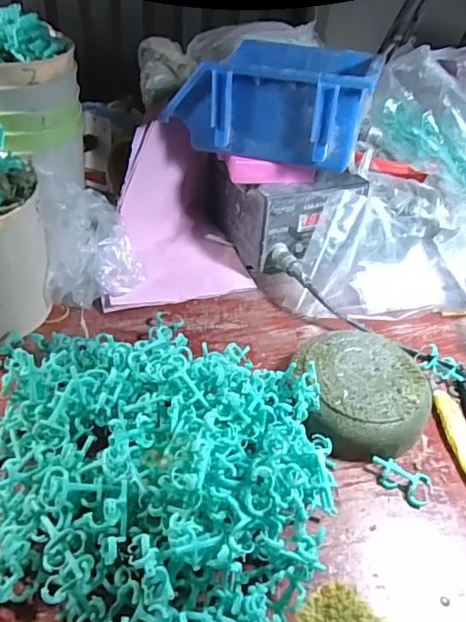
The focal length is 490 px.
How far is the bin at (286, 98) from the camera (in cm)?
45.4
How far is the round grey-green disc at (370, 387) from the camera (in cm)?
37.1
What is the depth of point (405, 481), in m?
0.33
